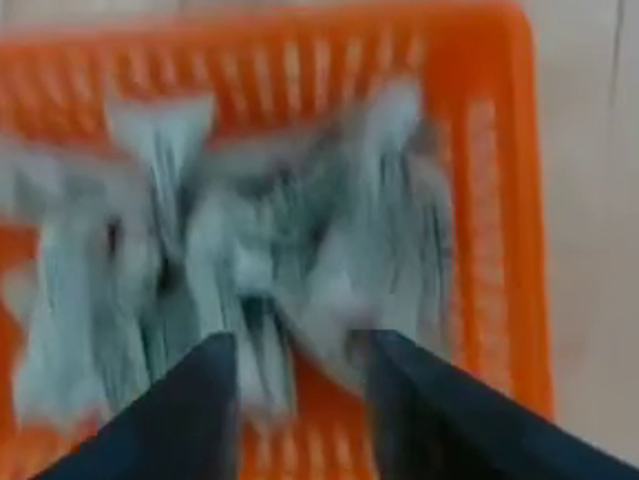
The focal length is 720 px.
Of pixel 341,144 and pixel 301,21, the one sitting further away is pixel 341,144.
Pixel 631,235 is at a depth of 20.4 cm.
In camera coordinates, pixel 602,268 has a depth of 20.4 cm.
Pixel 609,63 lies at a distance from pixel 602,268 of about 5.6 cm.
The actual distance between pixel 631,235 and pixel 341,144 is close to 8.6 cm.
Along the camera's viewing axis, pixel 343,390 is 19.0 cm out.
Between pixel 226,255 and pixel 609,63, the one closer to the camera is pixel 226,255.
